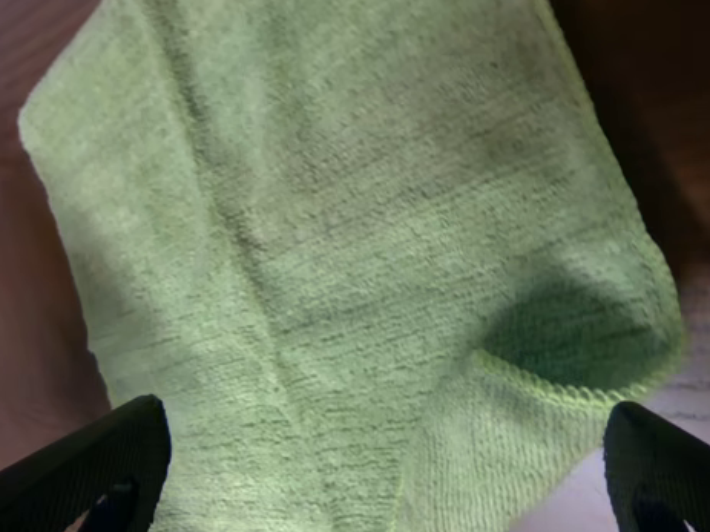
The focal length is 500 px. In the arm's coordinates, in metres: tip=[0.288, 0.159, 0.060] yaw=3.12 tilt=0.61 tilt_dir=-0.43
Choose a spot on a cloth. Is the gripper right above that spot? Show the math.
Cloth: pixel (374, 282)
Going straight down, the gripper lands at: (502, 336)
Error right in the picture ≈ -0.047 m
Error up in the picture ≈ 0.010 m
Picture right, in the arm's axes = (cos(yaw), sin(yaw)) = (cos(3.12), sin(3.12)) = (-1.000, 0.022)
Picture up, in the arm's axes = (-sin(yaw), cos(yaw)) = (-0.022, -1.000)
Move = error right × picture right + error up × picture up = -0.047 × (-1.000, 0.022) + 0.010 × (-0.022, -1.000) = (0.047, -0.011) m
New position = tip + move = (0.288, 0.159) + (0.047, -0.011) = (0.335, 0.148) m
Distance to move = √(0.047² + (-0.011)²) = 0.048 m
Lined up (within 0.02 m)? 0.048 ≥ 0.02, so no
